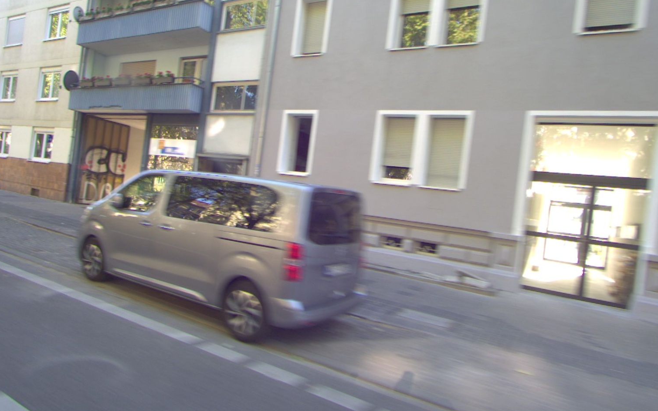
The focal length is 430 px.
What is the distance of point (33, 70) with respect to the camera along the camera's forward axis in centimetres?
2027

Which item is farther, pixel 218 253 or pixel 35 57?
pixel 35 57

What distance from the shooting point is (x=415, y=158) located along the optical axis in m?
10.7

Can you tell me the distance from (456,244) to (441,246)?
345 millimetres

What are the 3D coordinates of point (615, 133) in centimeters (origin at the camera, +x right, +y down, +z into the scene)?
(687, -166, 1055)

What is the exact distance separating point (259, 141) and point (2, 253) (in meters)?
7.04

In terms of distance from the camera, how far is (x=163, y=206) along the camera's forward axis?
5767 mm

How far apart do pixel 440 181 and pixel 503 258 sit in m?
2.29

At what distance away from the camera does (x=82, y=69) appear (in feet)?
59.9

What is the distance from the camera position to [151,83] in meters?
15.0

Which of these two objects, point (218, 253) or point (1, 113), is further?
point (1, 113)

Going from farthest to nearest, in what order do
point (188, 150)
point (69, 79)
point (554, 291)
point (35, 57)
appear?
point (35, 57) → point (69, 79) → point (188, 150) → point (554, 291)

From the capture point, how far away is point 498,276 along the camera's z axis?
9.51 meters

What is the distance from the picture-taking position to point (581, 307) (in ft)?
28.9

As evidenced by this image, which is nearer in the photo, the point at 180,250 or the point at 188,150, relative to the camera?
the point at 180,250

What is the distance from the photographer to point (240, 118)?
13.8 metres

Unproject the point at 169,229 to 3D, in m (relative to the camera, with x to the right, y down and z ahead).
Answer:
(-2.09, 0.30, 5.56)

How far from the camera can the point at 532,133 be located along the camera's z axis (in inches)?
375

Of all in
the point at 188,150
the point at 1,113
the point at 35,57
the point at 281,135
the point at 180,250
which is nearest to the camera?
the point at 180,250

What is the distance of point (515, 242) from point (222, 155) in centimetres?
916

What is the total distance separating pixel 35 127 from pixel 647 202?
23.6m

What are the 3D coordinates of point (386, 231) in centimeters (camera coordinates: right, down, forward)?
(147, 65, 1099)

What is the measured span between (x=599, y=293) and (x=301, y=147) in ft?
30.5
